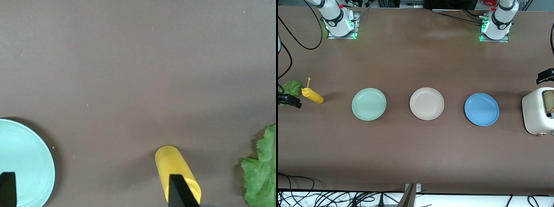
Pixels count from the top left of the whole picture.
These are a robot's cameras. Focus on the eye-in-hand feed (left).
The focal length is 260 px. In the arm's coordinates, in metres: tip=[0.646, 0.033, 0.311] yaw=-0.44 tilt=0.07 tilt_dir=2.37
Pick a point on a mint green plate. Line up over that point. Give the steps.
Mint green plate: at (3, 158)
Where the gripper would land: (115, 102)
Gap right in the picture ≈ -0.215 m
Gap up in the picture ≈ -0.108 m
Picture right, in the arm's axes = (cos(yaw), sin(yaw)) = (cos(-0.44), sin(-0.44)) = (0.905, -0.426)
Picture up, in the arm's axes = (-sin(yaw), cos(yaw)) = (0.426, 0.905)
Move = gap right * picture right + gap up * picture up = -0.215 * (0.905, -0.426) + (-0.108) * (0.426, 0.905) = (-0.241, -0.006) m
Target = tip + move = (0.646, 0.033) + (-0.241, -0.006) = (0.405, 0.027) m
Distance to move = sqrt((-0.241)^2 + (-0.006)^2) = 0.241 m
Lined up before the move (within 0.02 m)? 0.241 >= 0.02, so no
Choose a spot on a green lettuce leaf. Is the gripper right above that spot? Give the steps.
Green lettuce leaf: at (274, 168)
Where the gripper would land: (115, 102)
Gap right in the picture ≈ 0.285 m
Gap up in the picture ≈ -0.120 m
Picture right, in the arm's axes = (cos(yaw), sin(yaw)) = (cos(-0.44), sin(-0.44)) = (0.905, -0.426)
Picture up, in the arm's axes = (-sin(yaw), cos(yaw)) = (0.426, 0.905)
Move = gap right * picture right + gap up * picture up = 0.285 * (0.905, -0.426) + (-0.120) * (0.426, 0.905) = (0.207, -0.230) m
Target = tip + move = (0.646, 0.033) + (0.207, -0.230) = (0.853, -0.197) m
Distance to move = sqrt(0.207^2 + (-0.230)^2) = 0.309 m
Lined up (within 0.02 m)? 0.309 >= 0.02, so no
